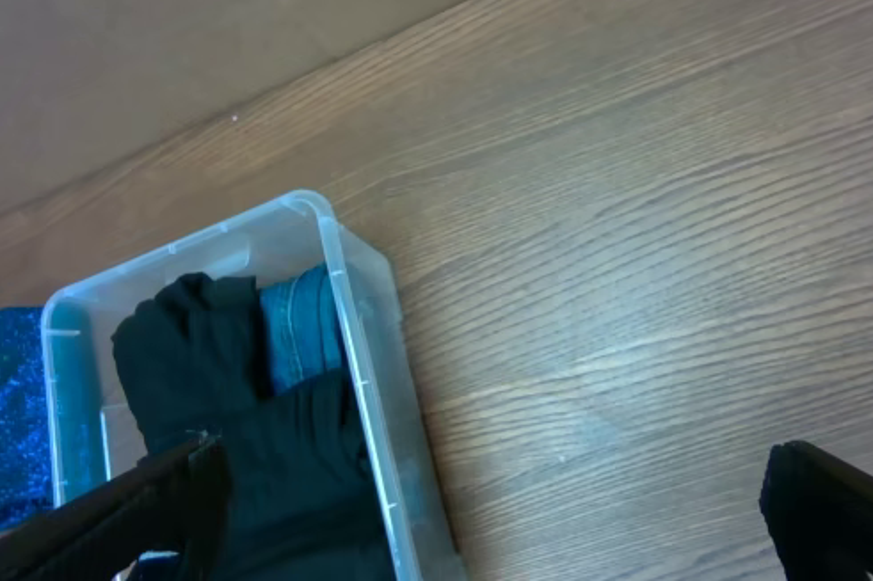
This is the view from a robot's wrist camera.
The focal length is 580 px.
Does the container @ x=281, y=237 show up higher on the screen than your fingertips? Yes
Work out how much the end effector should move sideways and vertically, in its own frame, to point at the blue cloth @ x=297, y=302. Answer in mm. 165 millimetres left, 157 millimetres down
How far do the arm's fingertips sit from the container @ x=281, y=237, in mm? Approximately 413 millimetres
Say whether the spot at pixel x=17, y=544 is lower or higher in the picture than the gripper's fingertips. Lower
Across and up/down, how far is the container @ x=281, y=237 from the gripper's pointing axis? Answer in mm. 176 millimetres left, 106 millimetres down
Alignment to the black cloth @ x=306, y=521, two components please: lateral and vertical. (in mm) 137 millimetres left, 270 millimetres down
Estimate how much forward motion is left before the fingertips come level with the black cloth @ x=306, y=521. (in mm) Approximately 223 millimetres
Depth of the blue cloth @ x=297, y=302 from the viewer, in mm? Approximately 471 millimetres
